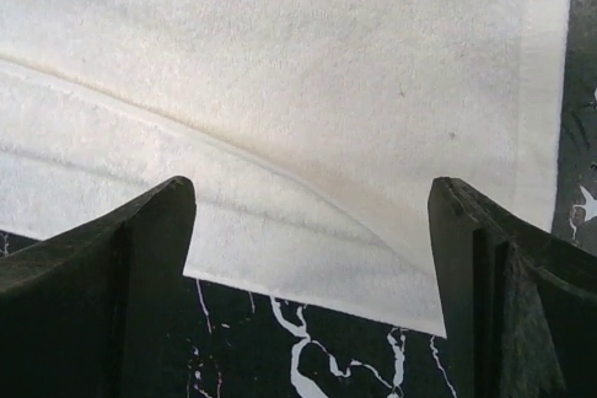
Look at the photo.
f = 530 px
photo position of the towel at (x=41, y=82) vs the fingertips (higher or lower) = Higher.
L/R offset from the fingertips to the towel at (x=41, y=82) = 151 millimetres to the left.
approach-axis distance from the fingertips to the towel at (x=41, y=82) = 121 millimetres.
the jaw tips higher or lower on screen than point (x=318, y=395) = Higher.
